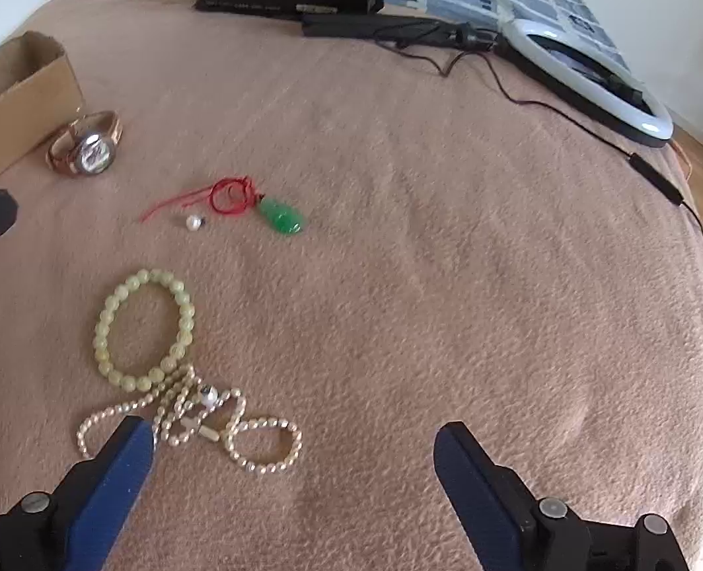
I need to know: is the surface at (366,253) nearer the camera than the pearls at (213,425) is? No.
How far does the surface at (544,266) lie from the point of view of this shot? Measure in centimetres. 23.0 centimetres.
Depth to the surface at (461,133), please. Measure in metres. 0.293 metres.
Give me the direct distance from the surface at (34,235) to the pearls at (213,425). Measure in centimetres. 17.7 centimetres.
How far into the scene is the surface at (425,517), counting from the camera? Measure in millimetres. 152 millimetres.
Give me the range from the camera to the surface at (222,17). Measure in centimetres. 38.8 centimetres.
